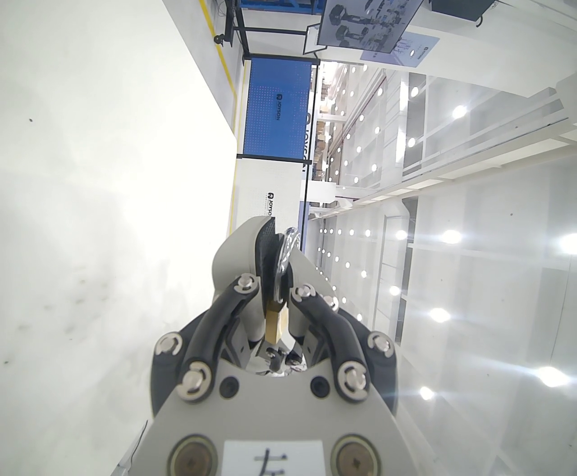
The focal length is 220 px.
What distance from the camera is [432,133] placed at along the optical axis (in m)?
5.549

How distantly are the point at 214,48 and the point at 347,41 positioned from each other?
1402 millimetres

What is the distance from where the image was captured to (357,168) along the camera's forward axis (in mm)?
7739

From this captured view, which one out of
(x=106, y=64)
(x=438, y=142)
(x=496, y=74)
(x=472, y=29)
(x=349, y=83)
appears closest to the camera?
(x=106, y=64)

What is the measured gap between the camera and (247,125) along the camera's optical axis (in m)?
3.098

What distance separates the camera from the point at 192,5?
144.7 centimetres

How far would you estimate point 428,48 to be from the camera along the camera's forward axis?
2.388 m

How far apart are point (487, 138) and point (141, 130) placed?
6908 mm

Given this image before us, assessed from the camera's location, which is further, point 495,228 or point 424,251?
point 424,251

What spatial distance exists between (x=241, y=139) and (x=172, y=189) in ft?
10.301

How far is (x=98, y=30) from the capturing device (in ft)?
0.516

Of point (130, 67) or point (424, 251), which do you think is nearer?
point (130, 67)

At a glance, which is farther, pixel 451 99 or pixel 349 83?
pixel 349 83

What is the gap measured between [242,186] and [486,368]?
6456mm

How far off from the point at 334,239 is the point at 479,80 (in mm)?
6461

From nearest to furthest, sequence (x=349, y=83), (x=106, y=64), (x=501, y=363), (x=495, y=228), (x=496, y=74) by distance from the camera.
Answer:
(x=106, y=64) < (x=496, y=74) < (x=501, y=363) < (x=495, y=228) < (x=349, y=83)

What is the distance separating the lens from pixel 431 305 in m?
5.882

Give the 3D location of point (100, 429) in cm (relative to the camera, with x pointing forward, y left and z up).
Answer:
(22.3, 20.8, -22.0)

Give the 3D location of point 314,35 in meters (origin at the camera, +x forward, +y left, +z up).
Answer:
(2.259, -0.378, 2.243)

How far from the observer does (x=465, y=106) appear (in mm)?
4791

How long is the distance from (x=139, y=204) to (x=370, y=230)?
27.079 ft

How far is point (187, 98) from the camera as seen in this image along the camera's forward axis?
1.067 ft

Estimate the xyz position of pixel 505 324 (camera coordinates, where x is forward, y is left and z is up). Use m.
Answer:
(4.241, -4.836, -1.846)
